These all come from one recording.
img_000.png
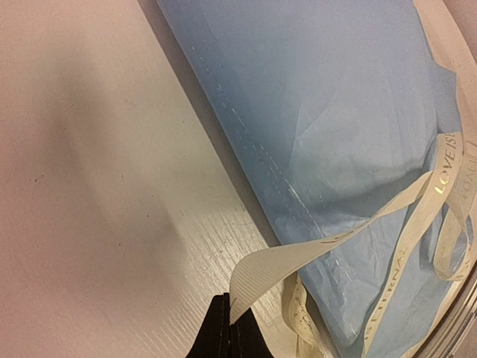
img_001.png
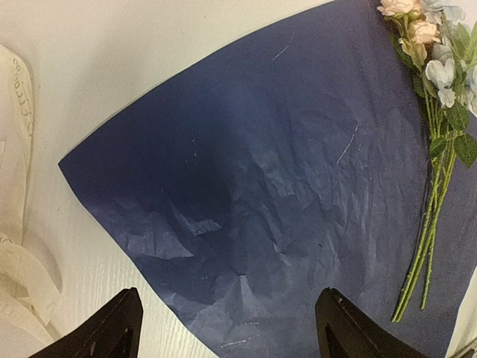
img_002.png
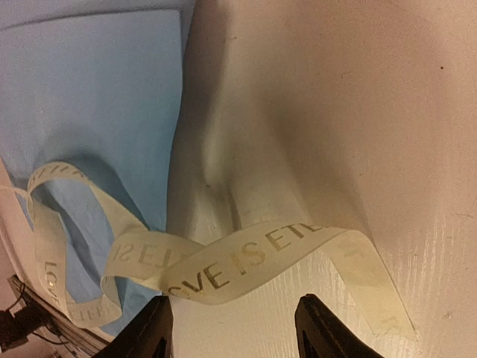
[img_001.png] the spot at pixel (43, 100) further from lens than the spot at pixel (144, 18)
Nope
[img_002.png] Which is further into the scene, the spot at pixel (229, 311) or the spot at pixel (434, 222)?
The spot at pixel (229, 311)
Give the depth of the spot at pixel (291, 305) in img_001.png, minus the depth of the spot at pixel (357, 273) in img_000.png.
0.066 m
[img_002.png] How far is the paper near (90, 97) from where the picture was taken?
0.100 m
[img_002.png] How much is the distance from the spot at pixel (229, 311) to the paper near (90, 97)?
0.156 m
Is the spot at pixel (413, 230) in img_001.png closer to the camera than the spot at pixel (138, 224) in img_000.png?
Nope
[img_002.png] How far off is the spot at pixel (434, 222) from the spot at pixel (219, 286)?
0.100 m
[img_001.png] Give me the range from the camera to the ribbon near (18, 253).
0.141 m
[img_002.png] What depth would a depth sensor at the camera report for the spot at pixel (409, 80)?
0.084 m
